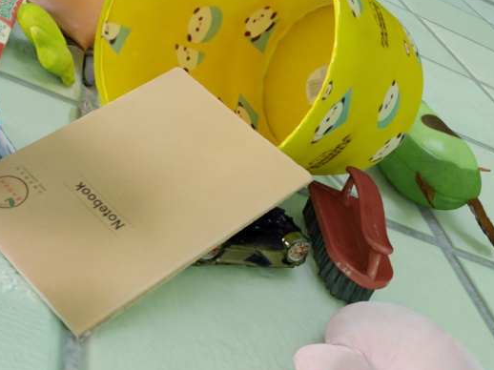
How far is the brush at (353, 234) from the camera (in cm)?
74.3
